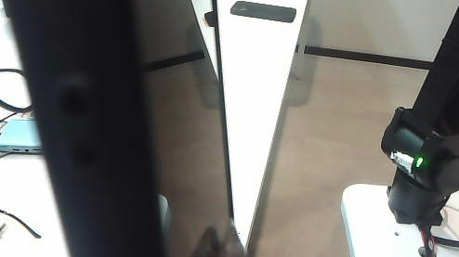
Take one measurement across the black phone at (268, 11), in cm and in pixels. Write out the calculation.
True size: about 16.4 cm
Edge pixels: (232, 6), (294, 16)
Size in the image = sqrt((294 - 232)^2 + (16 - 6)^2) = 63 px
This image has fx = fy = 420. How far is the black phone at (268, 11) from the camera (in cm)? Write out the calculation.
Depth = focal length * true size / size in the image = 420 * 16.4 / 63 = 109.3 cm
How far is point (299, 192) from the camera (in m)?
1.528
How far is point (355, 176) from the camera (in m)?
1.621
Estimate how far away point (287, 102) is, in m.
2.037
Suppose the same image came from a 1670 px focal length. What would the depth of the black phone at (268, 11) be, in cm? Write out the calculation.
Depth = focal length * true size / size in the image = 1670 * 16.4 / 63 = 434.7 cm
